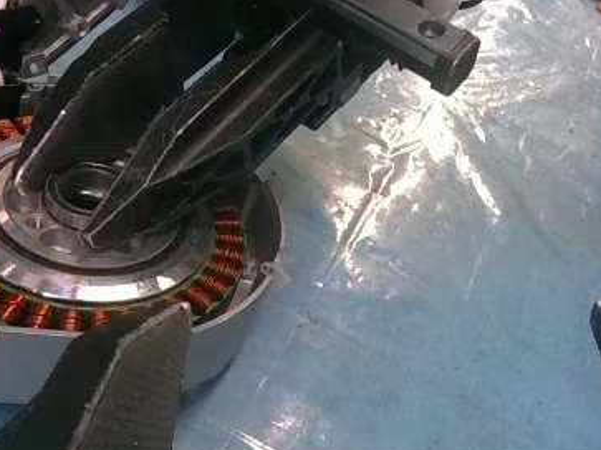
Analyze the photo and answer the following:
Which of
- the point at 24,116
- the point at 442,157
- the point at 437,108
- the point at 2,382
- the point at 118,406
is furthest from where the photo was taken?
the point at 437,108

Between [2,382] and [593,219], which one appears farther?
[593,219]

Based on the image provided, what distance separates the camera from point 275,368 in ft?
0.57

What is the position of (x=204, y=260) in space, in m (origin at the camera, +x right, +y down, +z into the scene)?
(-0.022, 0.008, 0.154)

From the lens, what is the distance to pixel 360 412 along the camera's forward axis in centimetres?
17.1

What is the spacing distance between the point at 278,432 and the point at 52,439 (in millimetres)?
102

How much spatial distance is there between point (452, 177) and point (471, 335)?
0.09m

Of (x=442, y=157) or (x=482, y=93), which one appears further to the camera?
(x=482, y=93)

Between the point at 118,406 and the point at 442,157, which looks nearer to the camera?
the point at 118,406

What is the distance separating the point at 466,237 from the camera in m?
0.25

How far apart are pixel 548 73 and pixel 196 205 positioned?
33.8cm

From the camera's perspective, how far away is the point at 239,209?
17.0cm

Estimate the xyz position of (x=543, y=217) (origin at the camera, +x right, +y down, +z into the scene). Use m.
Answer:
(0.107, -0.003, 0.285)

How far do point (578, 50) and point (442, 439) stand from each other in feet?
1.29

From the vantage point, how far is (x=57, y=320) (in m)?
0.13

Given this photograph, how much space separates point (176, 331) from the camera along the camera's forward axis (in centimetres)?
9.5

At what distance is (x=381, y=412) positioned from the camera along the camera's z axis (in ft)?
0.57

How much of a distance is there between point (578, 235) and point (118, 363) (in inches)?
9.98

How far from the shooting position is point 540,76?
1.344ft

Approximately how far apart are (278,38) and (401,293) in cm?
9.6

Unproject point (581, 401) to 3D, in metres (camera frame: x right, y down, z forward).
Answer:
(0.091, 0.057, 0.204)

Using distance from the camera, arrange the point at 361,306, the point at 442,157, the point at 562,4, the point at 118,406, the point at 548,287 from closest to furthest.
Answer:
the point at 118,406 < the point at 361,306 < the point at 548,287 < the point at 442,157 < the point at 562,4

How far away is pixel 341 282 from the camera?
0.683ft
